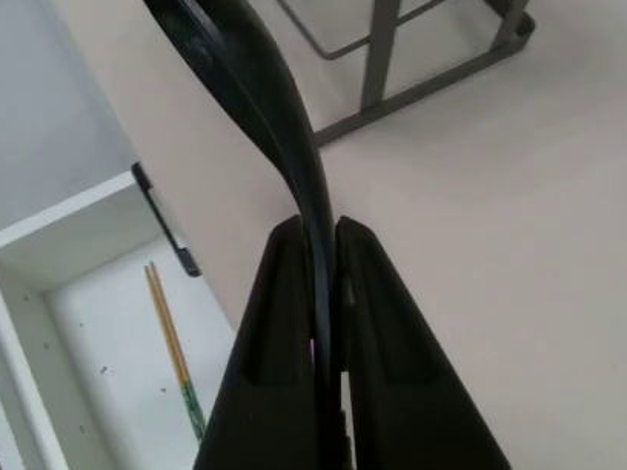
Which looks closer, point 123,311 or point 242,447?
point 242,447

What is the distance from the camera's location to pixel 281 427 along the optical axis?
0.072 metres

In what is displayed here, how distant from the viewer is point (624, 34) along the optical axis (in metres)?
0.287

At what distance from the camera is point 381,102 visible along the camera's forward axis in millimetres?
231

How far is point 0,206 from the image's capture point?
41.53 inches

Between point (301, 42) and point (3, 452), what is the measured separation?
1.302 feet

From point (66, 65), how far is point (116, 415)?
3.197ft

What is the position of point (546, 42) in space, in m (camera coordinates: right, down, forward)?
(0.126, -0.105, 0.279)

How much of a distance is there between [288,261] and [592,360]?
0.159m

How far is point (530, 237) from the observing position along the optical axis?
22.5 cm

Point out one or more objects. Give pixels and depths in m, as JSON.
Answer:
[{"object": "spoon", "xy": [243, 63], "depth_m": 0.100}]

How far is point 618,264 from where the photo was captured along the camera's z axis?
22.2 cm

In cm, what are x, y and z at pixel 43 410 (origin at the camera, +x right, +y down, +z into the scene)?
(-24.8, 16.2, 43.7)

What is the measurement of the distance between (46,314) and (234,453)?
621 mm

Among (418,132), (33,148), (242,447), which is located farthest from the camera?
(33,148)

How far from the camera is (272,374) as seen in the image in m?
0.082

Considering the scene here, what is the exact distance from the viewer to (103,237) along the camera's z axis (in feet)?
1.925

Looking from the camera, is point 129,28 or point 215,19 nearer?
point 215,19
